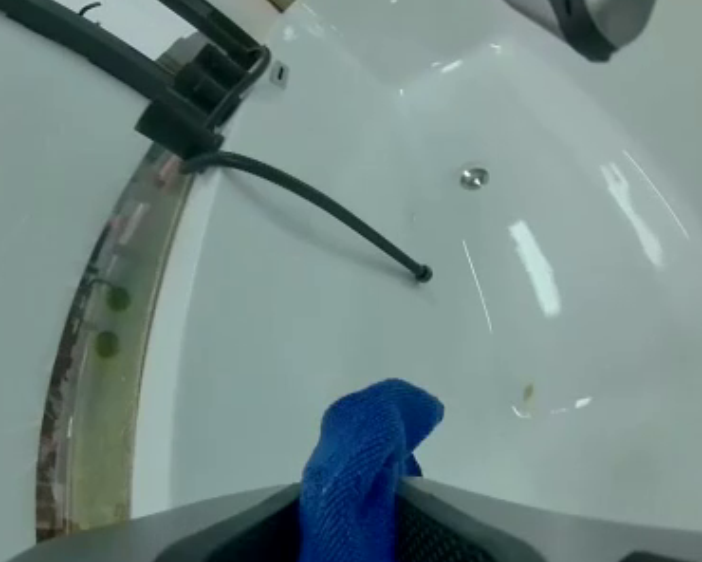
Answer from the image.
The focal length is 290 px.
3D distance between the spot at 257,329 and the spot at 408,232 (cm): 33
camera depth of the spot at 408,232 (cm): 46
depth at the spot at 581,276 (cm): 42
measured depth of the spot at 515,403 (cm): 37
